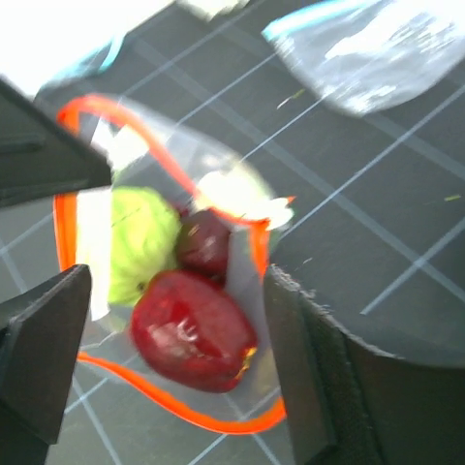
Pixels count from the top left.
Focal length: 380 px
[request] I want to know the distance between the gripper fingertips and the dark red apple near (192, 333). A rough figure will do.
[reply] approx. 9 cm
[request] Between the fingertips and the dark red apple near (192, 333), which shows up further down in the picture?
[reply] the dark red apple near (192, 333)
